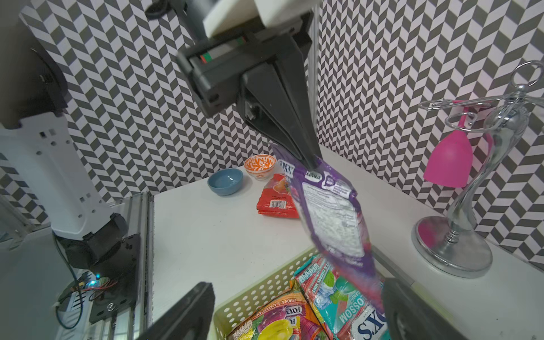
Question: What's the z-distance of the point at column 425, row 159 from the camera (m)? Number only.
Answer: 0.508

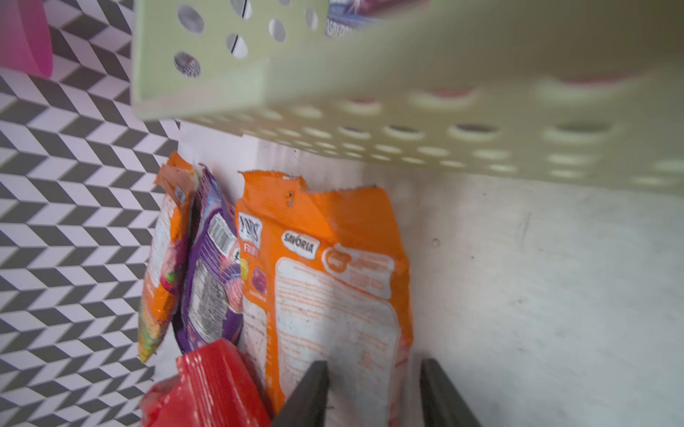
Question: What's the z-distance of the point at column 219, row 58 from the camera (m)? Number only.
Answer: 0.097

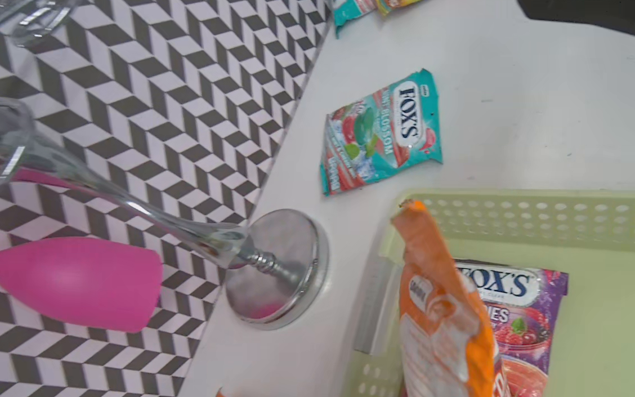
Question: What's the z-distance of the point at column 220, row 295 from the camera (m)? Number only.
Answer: 0.554

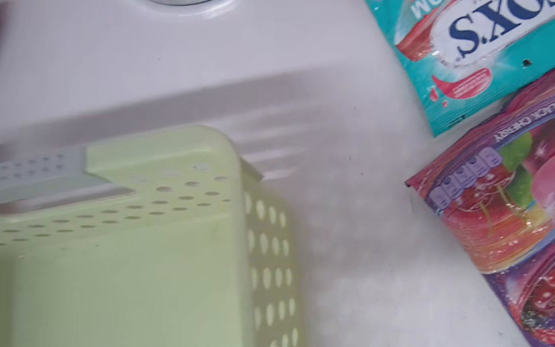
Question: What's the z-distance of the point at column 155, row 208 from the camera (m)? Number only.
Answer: 0.203

